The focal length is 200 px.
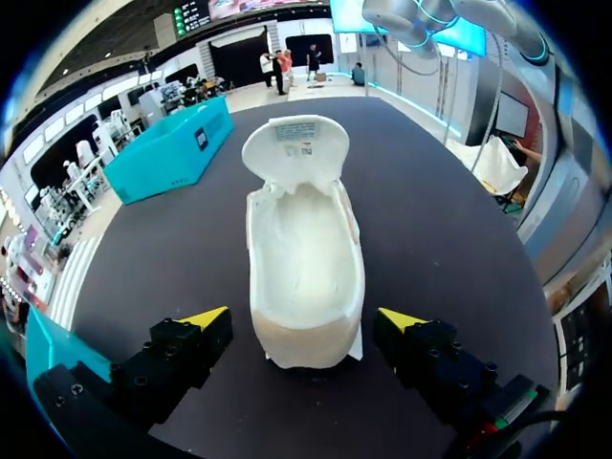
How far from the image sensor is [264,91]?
4.93 meters

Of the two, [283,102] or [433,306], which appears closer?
[433,306]

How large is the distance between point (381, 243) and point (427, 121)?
3604mm

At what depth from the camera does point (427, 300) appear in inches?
7.58

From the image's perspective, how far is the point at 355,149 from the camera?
0.42 metres

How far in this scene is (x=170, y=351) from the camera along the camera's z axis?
5.4 cm

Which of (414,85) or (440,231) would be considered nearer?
(440,231)

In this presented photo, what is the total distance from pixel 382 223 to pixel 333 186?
0.15 m

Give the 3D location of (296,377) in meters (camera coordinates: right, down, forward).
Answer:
(-0.007, 0.140, 0.162)

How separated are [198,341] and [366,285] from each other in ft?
0.62

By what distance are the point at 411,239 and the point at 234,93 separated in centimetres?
741.6

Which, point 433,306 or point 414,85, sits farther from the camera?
point 414,85

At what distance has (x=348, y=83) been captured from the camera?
15.114 ft

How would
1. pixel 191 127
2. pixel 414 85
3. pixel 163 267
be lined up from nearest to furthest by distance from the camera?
pixel 163 267, pixel 191 127, pixel 414 85

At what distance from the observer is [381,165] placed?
1.208ft

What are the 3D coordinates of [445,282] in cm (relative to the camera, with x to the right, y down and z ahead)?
(17.5, 6.0, 20.2)

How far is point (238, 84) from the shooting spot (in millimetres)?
5188

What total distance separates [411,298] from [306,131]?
0.20 metres

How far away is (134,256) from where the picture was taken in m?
0.29

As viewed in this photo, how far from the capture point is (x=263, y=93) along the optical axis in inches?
185.69

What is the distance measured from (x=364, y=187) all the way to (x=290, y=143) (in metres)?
0.23

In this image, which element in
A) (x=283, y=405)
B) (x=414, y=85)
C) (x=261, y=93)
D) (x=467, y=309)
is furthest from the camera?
(x=261, y=93)

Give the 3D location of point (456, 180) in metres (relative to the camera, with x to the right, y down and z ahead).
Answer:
(0.320, -0.113, 0.324)
